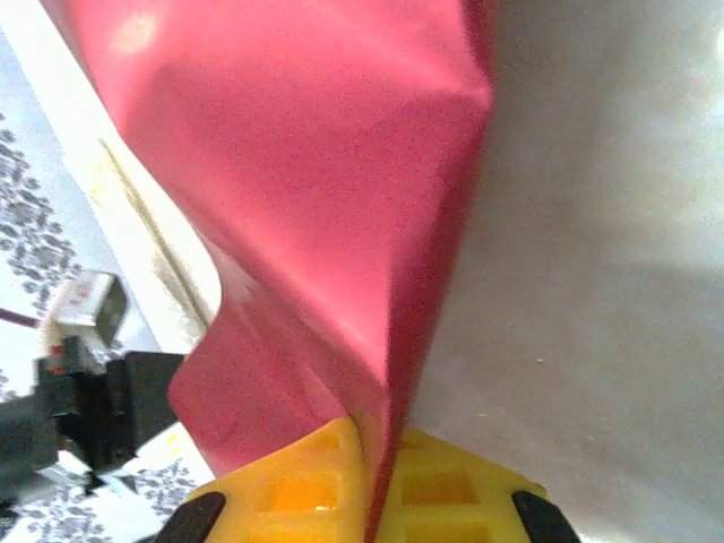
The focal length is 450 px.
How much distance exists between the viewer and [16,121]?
0.543m

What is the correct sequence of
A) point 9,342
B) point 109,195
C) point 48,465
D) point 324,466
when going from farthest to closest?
point 9,342, point 109,195, point 48,465, point 324,466

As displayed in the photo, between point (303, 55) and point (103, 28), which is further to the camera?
point (103, 28)

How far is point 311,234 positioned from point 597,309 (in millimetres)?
60

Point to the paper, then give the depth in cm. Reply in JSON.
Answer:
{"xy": [327, 215], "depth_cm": 9.8}

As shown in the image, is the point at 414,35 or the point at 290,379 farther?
the point at 290,379

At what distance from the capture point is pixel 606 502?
0.283ft

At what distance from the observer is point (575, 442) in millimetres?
86

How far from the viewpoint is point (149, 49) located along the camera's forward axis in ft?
0.454

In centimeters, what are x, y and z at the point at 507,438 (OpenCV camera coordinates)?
(3.3, 3.7, 10.2)

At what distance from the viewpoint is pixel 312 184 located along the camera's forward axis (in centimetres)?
10.0

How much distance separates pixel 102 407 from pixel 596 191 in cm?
26.9

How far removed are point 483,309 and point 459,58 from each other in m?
0.047

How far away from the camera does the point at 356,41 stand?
8.2 centimetres

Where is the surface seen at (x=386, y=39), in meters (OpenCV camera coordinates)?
(0.004, -0.042, 0.078)

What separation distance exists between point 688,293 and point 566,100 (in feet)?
0.100

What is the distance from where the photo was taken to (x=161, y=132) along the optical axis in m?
0.148

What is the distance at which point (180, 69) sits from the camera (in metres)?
0.129
